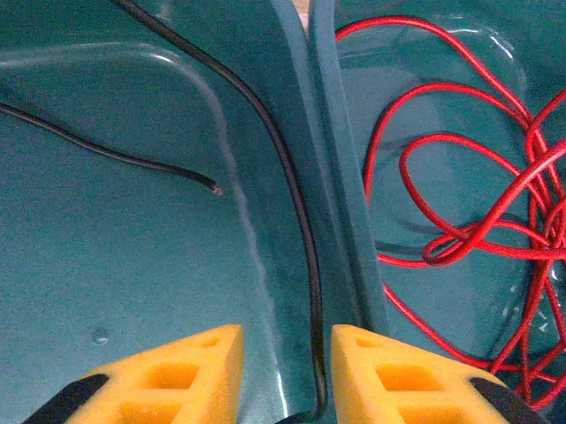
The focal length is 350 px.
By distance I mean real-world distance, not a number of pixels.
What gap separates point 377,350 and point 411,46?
5.96 inches

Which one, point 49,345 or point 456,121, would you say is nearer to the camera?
point 49,345

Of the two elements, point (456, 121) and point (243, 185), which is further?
point (456, 121)

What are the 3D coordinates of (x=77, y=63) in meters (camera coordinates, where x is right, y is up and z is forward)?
(-0.077, 0.055, 0.128)

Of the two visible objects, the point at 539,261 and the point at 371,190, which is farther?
the point at 539,261

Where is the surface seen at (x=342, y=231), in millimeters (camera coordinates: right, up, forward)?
(16, -5, 92)

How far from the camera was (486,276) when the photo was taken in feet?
0.60

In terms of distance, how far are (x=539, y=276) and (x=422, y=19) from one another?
0.474ft

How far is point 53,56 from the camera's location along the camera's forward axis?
124 millimetres

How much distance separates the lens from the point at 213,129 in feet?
0.47

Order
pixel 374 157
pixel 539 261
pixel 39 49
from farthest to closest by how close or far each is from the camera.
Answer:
pixel 539 261
pixel 374 157
pixel 39 49

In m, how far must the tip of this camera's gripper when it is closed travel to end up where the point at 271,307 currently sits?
0.05

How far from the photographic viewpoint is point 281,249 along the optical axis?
139mm

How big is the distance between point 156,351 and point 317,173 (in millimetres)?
56

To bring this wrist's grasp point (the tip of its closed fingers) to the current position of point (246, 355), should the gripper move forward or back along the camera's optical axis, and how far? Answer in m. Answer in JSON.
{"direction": "forward", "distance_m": 0.051}

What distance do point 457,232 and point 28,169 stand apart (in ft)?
0.51

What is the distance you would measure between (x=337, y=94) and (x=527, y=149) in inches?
5.91

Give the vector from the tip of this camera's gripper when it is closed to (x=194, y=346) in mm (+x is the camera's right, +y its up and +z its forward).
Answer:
(-20, 1, -20)

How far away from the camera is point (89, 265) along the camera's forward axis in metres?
0.13

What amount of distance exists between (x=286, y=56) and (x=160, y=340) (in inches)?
4.52

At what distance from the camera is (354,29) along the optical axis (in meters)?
0.15

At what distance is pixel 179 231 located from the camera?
139mm

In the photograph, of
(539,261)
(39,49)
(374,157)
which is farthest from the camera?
(539,261)

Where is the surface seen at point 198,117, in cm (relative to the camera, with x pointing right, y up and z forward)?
(-3.4, 3.8, 14.1)

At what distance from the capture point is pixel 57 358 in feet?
0.42

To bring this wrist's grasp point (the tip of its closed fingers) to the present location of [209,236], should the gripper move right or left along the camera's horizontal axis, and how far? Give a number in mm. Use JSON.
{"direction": "left", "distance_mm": 31}

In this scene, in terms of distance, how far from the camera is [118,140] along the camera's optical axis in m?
0.13
